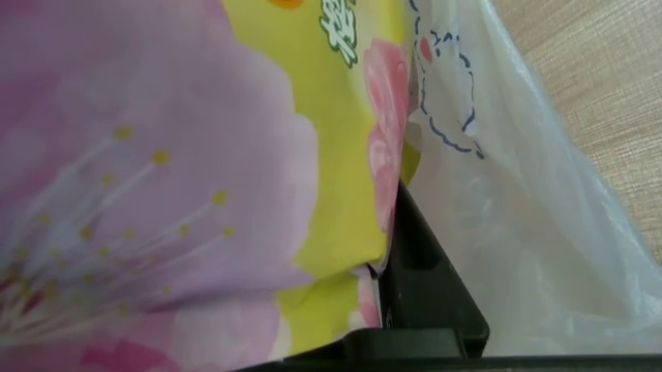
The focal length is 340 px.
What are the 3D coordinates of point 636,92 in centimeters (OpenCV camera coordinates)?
(19.1, -5.9, 20.8)

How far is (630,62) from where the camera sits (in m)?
0.211

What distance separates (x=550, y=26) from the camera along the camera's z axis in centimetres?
25.3

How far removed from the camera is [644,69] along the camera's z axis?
0.205 metres

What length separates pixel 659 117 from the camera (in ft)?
0.651

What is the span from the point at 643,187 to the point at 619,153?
0.025 m

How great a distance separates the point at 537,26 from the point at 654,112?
4.16 inches

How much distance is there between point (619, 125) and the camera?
0.702ft

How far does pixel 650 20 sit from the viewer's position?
205 mm

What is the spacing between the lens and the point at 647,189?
201mm

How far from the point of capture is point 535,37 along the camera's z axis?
0.857 ft

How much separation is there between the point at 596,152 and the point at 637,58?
2.39 inches

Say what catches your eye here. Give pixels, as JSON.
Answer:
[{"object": "packet", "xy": [177, 177]}]

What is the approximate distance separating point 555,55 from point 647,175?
0.105m

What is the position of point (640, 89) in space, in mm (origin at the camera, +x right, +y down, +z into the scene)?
(192, -60, 206)
